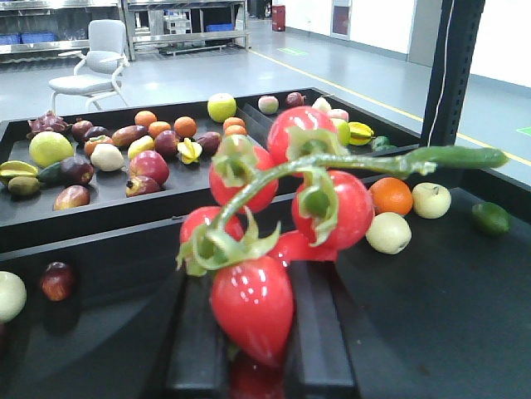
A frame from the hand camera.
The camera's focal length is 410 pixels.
Regardless of apparent size in the photo, which is smaller, the green fruit at (491, 219) or the glossy red fruit at (251, 299)? The glossy red fruit.
Looking at the picture, would you say the glossy red fruit at (251, 299) is left or right of the green fruit at (491, 219)? Left.
The green fruit at (491, 219) stays put; to reach it, must the glossy red fruit at (251, 299) move farther from the camera or closer to it? Farther.
